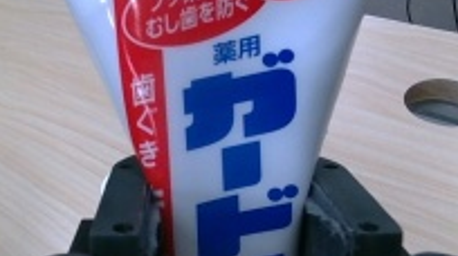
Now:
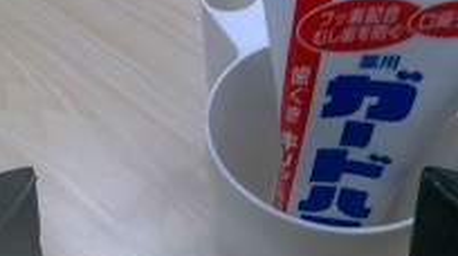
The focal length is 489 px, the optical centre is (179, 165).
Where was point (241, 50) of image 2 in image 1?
out of view
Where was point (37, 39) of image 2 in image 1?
out of view
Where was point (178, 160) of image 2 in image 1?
out of view
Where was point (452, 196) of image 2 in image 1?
on the gripper
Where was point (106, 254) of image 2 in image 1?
out of view
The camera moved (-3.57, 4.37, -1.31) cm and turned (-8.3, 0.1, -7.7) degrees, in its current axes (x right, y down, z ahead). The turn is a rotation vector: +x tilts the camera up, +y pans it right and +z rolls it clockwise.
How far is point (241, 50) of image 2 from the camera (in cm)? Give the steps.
Same point in image 1: out of view, so can't triangulate
Depth ≈ 16.2 cm
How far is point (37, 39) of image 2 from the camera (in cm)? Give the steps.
Same point in image 1: out of view, so can't triangulate
Depth ≈ 33.6 cm
